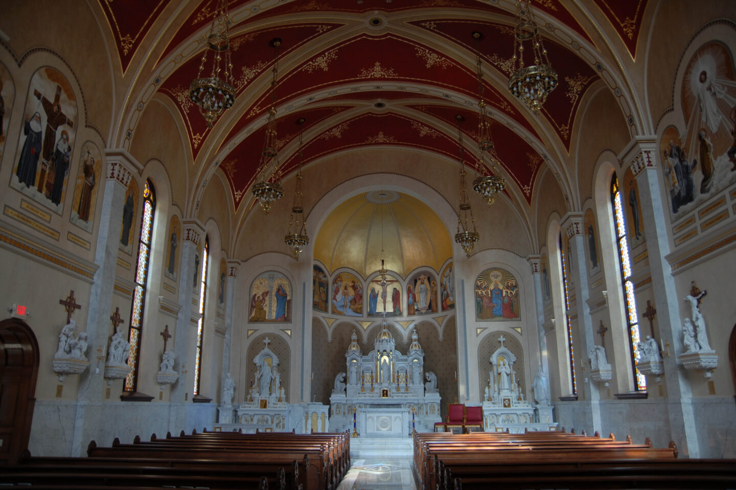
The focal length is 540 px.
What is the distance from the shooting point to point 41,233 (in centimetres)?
986

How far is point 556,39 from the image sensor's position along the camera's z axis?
12836 mm

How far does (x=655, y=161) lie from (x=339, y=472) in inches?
390

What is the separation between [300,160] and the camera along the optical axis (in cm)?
2106

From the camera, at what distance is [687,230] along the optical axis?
34.4ft

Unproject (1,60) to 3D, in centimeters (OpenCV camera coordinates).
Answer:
(-597, -301, 878)

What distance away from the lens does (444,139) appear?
2119 cm

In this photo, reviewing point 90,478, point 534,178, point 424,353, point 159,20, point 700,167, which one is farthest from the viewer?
point 424,353

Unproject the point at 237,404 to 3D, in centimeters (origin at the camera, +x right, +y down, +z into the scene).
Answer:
(-484, 594, 2003)

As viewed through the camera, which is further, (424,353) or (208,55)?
(424,353)

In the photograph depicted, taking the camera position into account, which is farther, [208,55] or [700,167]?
[208,55]

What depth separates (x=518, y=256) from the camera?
21.5 metres

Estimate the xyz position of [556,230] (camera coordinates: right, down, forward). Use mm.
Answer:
(6698, -517, 19094)

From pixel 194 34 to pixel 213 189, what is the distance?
7300 mm

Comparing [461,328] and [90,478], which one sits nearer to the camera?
[90,478]

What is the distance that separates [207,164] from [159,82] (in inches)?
174

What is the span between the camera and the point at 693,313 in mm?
9969

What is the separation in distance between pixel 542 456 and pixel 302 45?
12167mm

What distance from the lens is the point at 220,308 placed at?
2006 centimetres

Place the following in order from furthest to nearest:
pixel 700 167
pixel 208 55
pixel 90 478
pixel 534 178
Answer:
1. pixel 534 178
2. pixel 208 55
3. pixel 700 167
4. pixel 90 478

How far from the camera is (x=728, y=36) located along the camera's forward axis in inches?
360

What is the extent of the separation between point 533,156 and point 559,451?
40.7 feet

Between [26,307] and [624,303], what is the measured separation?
13379 mm
